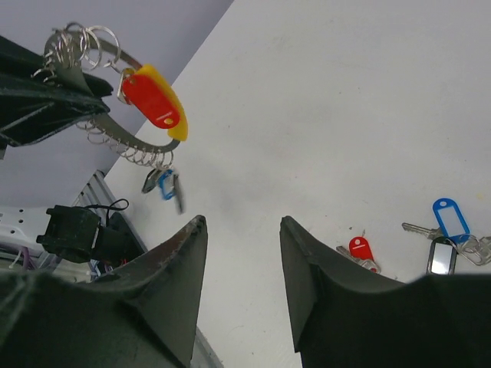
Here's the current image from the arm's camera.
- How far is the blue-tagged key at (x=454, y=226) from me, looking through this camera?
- about 29.2cm
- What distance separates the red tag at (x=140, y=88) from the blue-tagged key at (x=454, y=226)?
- about 31.0cm
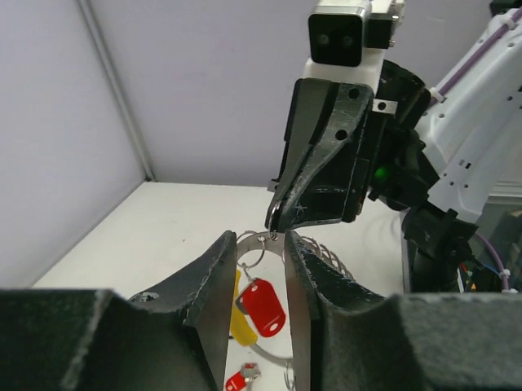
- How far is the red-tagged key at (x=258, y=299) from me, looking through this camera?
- about 20.1cm
